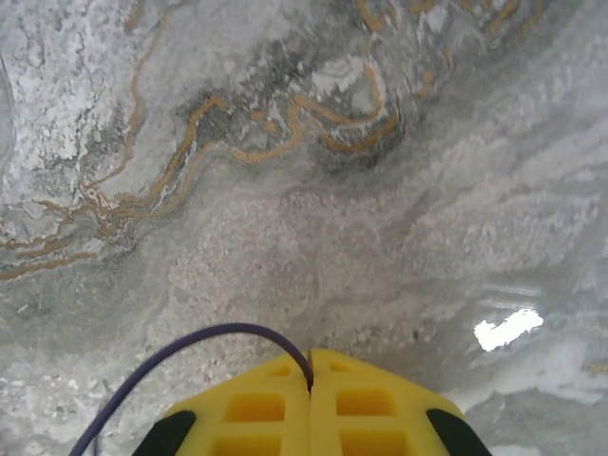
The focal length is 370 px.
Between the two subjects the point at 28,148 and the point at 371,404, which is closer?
the point at 371,404

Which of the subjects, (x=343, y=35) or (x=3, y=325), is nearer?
(x=343, y=35)

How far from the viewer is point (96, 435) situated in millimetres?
108

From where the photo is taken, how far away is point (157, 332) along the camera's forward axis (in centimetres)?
9.9

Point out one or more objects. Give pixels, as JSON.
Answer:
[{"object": "purple strand", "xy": [219, 329]}]

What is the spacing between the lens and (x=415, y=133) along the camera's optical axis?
0.081 m

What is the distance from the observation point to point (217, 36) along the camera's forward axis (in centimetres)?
8.4

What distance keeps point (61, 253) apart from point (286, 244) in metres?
0.062

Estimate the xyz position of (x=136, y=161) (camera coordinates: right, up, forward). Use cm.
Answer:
(-4.2, 1.6, 9.2)

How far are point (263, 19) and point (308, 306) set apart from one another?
67mm

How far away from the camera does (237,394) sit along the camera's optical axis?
70mm

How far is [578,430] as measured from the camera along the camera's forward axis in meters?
0.087

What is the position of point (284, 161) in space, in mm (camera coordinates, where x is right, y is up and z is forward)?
(-5, 15, 86)

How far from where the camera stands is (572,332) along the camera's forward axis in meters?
0.083

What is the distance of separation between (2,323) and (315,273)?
3.67 inches

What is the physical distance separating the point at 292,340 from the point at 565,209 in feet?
0.226

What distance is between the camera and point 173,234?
0.306 feet
